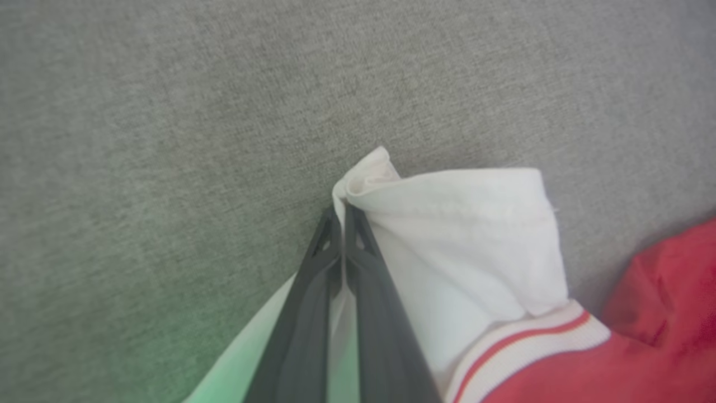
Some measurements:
| the point at (179, 324) distance from viewpoint | 8.0 centimetres |
| estimated depth of the point at (71, 219) | 7.3 centimetres |
| the point at (359, 79) depth estimate | 9.0 centimetres |
| dist the point at (182, 121) to the point at (71, 219) | 4.1 centimetres |
| depth of the point at (269, 238) | 8.5 centimetres |
